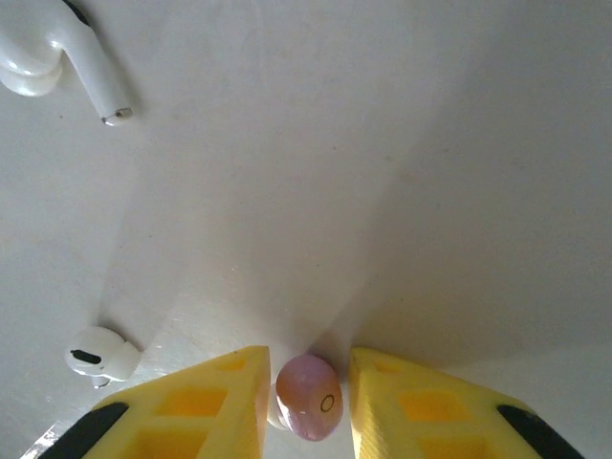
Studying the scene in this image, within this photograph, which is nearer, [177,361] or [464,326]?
[464,326]

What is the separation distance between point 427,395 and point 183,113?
0.239 ft

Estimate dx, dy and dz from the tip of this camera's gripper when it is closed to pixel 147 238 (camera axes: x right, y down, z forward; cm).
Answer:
(-4.3, -3.1, 0.5)

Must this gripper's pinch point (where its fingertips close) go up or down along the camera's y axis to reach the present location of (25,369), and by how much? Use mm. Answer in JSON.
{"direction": "down", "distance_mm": 35}

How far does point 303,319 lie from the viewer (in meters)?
0.091

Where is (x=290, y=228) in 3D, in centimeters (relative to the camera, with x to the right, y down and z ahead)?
(-0.3, 0.0, 7.9)

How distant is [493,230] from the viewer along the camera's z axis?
6.3 cm

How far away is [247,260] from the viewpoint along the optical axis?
0.089m

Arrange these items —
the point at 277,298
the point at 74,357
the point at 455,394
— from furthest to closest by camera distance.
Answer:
the point at 74,357 > the point at 277,298 > the point at 455,394

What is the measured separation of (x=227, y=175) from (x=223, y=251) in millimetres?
20

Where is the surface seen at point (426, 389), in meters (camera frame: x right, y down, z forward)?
(0.023, 0.030, 0.070)

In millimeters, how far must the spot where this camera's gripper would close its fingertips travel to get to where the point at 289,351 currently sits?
7

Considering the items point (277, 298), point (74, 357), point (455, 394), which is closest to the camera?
point (455, 394)

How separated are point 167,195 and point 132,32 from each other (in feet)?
0.113

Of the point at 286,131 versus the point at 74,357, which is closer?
the point at 286,131

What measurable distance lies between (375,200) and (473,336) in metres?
0.034

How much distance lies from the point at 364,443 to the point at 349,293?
0.096 ft

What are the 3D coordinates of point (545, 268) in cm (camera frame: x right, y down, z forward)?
(4.1, 0.7, 6.3)

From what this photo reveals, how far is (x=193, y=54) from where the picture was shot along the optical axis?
0.226 feet

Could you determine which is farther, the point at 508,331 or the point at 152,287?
the point at 152,287

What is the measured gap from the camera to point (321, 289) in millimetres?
84

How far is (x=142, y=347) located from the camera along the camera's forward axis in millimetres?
127

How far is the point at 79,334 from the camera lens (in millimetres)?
122

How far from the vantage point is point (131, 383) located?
14.4 cm

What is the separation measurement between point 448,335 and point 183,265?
0.218 feet

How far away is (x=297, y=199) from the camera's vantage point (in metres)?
0.075

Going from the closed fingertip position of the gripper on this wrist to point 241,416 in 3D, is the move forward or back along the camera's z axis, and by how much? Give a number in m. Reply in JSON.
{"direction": "back", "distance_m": 0.033}
